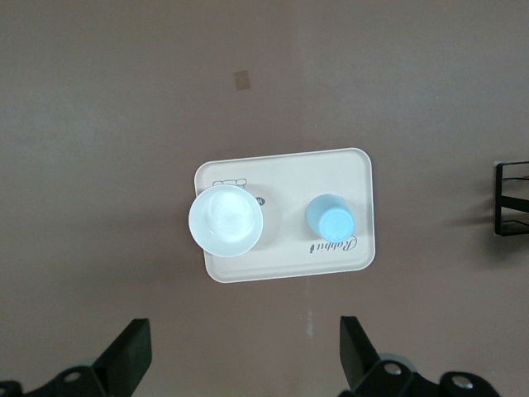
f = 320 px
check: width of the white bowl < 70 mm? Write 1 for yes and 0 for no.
0

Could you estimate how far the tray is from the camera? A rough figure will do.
561 mm.

